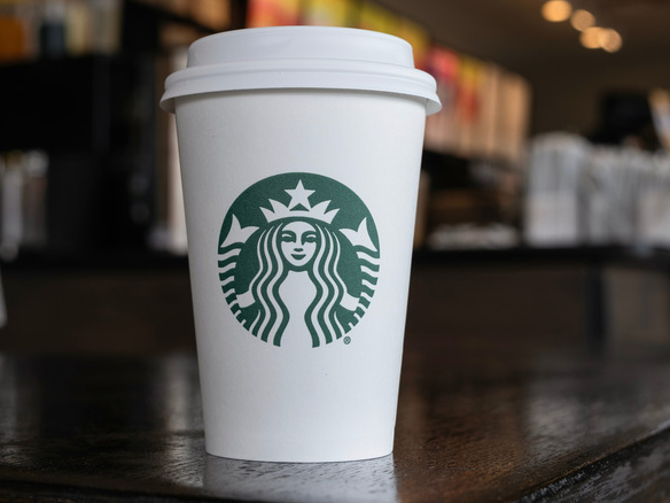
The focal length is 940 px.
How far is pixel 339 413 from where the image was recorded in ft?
1.46

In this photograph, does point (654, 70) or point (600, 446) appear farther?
point (654, 70)

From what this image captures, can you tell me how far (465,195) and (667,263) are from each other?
3010 mm

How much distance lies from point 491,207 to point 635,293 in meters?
3.20

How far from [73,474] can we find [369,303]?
0.52ft

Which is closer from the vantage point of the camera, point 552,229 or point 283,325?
point 283,325

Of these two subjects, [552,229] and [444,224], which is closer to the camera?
[552,229]

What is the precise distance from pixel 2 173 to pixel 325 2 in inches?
73.2

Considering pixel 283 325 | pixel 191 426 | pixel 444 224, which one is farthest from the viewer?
pixel 444 224

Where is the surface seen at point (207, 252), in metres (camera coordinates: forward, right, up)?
(0.45, -0.06, 0.00)

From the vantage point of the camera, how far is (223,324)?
0.45 metres

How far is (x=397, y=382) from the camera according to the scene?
485mm

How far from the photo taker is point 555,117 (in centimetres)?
703

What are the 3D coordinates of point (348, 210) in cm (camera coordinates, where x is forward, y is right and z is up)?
(44, 1, 2)

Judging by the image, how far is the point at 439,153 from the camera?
4.88 meters

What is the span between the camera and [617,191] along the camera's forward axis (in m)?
2.51

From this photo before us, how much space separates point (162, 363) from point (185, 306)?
61.2 inches

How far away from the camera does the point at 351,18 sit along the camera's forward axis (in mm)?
4702

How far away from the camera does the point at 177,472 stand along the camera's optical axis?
1.26 ft

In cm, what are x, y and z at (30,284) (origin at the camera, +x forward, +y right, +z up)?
(282, -93, -10)

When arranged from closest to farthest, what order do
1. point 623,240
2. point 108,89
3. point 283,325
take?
point 283,325
point 623,240
point 108,89

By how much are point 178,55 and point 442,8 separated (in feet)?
10.7

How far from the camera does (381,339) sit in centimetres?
46
